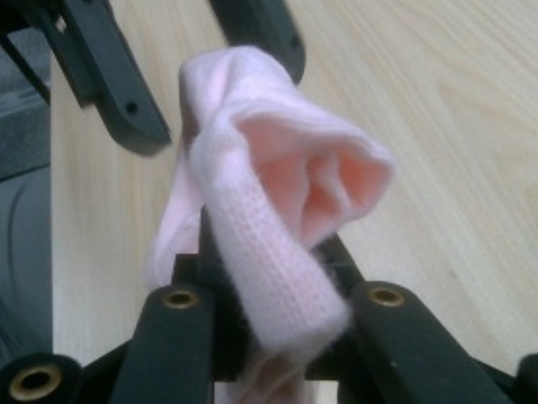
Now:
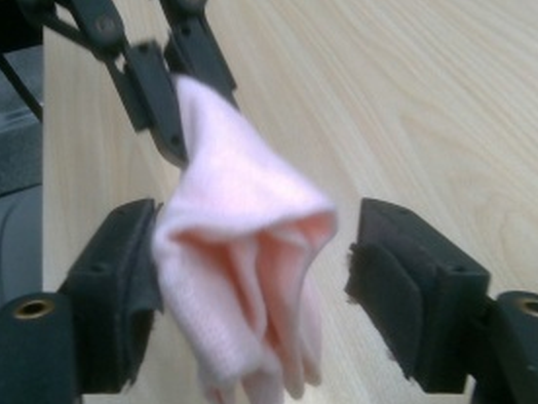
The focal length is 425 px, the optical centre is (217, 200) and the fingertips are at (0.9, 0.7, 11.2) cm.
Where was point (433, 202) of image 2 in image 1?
[478, 180]
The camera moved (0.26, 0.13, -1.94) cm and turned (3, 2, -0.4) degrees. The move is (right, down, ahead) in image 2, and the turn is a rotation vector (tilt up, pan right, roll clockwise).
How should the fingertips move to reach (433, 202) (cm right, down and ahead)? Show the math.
Match in image 1: (478, 180)
Lens distortion: small
Corrected for the turn = (478, 180) rotated by (-3, -2, 0.4) degrees = (458, 204)
Parallax in x = 458 − 433 = 25 px
Pixels from centre = 458 − 217 = 241 px
Depth = (focal length × move right − pixels from centre × move ahead) ÷ parallax = (425 × 0.26 − 241 × (-1.94)) ÷ 25 = (110.5 − (-467.54)) ÷ 25 = 578.04 ÷ 25 = 23.1 cm
Right of the camera = (x − centre x) × depth ÷ focal length = (433 − 217) × 23.1 ÷ 425 = 11.7 cm
Down from the camera = (y − centre y) × depth ÷ focal length = (202 − 200) × 23.1 ÷ 425 = 0.1 cm
From the fingertips = (right, down, depth) − fingertips = (11.7, 0.1, 23.1) − (0.9, 0.7, 11.2) = (10.8, -0.6, 11.9) cm
If I closed now, would that point be between the fingertips? no
